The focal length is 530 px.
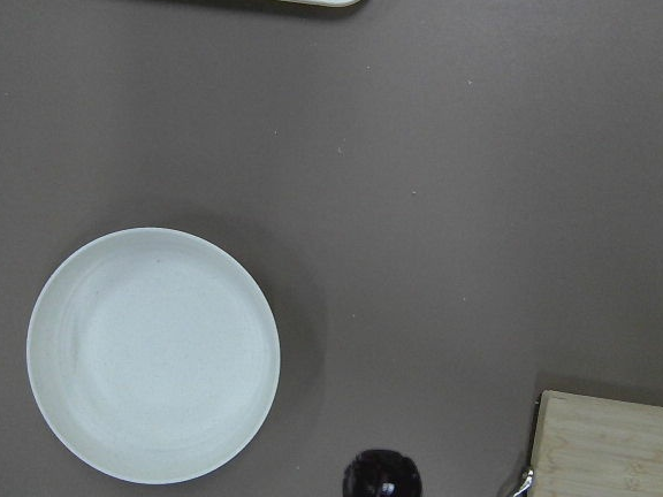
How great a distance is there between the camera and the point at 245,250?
1.413 ft

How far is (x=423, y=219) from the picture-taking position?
16.50 inches

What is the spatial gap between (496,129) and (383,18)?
0.406 ft

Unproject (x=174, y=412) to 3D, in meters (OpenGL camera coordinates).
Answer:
(-0.127, -0.133, -0.431)

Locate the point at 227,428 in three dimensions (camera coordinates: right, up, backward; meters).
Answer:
(-0.083, -0.144, -0.423)

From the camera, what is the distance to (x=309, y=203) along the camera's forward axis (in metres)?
0.426

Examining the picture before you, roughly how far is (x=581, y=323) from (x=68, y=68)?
0.461 metres

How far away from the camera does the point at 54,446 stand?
446 millimetres

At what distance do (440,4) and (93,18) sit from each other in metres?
0.280

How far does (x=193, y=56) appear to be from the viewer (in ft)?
1.418

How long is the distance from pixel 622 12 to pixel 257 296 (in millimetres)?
353

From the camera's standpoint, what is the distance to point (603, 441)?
0.396 meters

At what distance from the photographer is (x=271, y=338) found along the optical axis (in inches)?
16.10

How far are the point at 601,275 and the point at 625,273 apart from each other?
0.060 feet

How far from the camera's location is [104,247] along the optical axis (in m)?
0.415

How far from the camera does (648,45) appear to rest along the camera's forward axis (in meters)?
0.403

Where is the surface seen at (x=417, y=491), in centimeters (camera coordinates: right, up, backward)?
(2.0, -5.7, -12.4)

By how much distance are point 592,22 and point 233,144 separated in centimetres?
29.4
